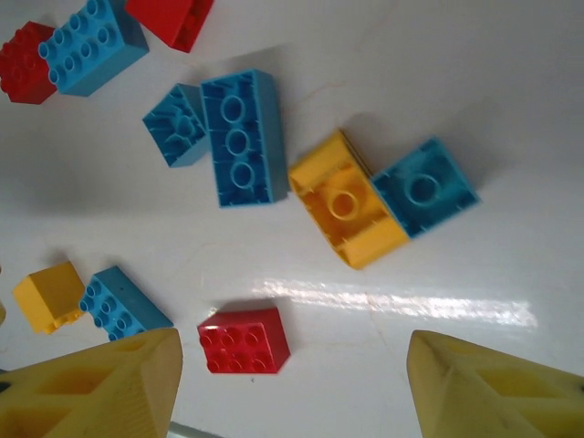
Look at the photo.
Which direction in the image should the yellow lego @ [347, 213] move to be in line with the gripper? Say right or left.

left

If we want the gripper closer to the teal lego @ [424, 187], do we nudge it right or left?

right

